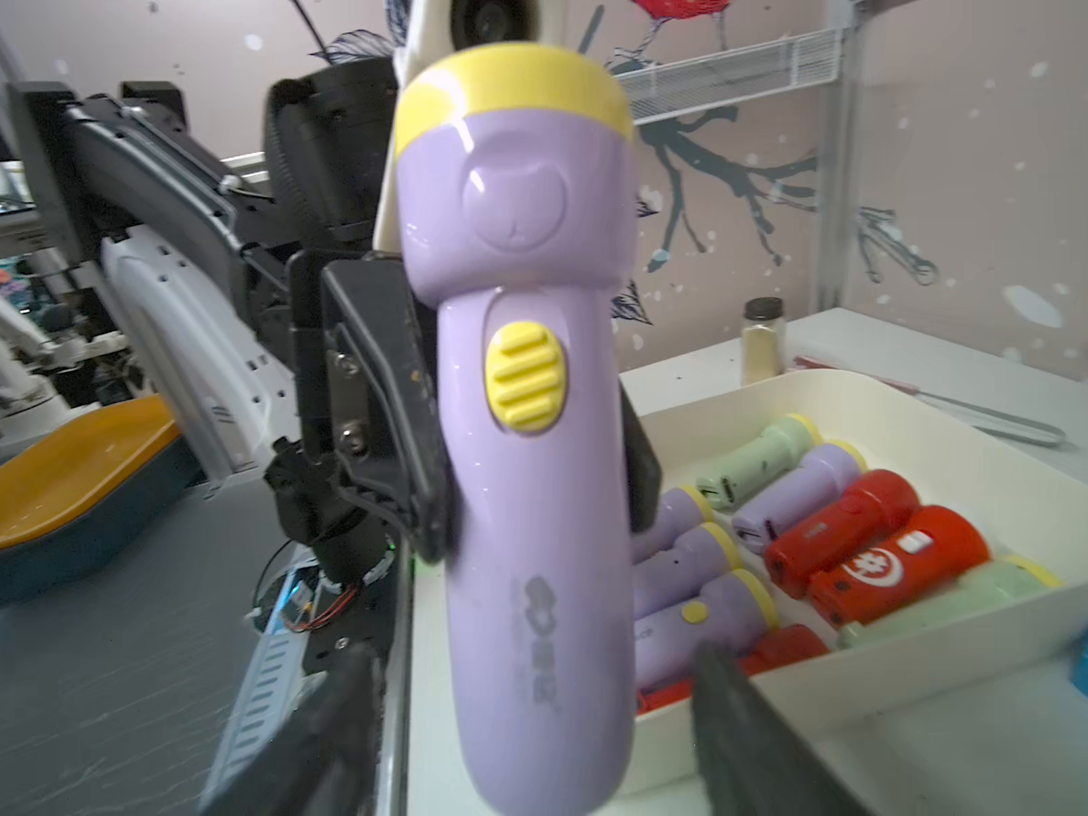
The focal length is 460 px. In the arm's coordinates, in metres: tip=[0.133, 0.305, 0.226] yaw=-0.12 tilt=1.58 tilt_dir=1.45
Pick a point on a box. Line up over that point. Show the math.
Box: at (986, 634)
Where the gripper would land: (536, 665)
Error right in the picture ≈ 0.211 m
Error up in the picture ≈ 0.102 m
Picture right, in the arm's axes = (cos(yaw), sin(yaw)) = (cos(-0.12), sin(-0.12)) = (0.993, -0.120)
Picture up, in the arm's axes = (-sin(yaw), cos(yaw)) = (0.120, 0.993)
Move = error right × picture right + error up × picture up = 0.211 × (0.993, -0.120) + 0.102 × (0.120, 0.993) = (0.222, 0.076) m
Target = tip + move = (0.133, 0.305) + (0.222, 0.076) = (0.355, 0.381) m
Distance to move = √(0.222² + 0.076²) = 0.235 m
Already lined up (within 0.02 m)? 0.235 ≥ 0.02, so no
